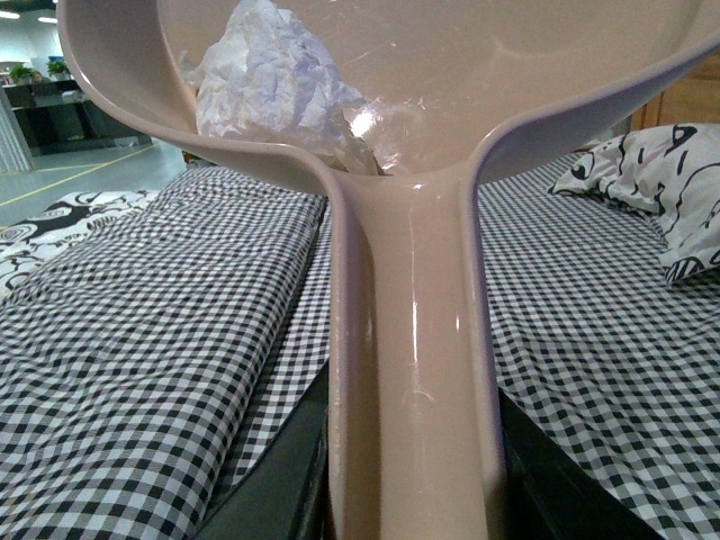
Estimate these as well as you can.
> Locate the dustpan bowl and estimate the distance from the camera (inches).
[473, 66], 6.8 inches
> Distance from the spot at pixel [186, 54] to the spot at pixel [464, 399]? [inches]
6.9 inches
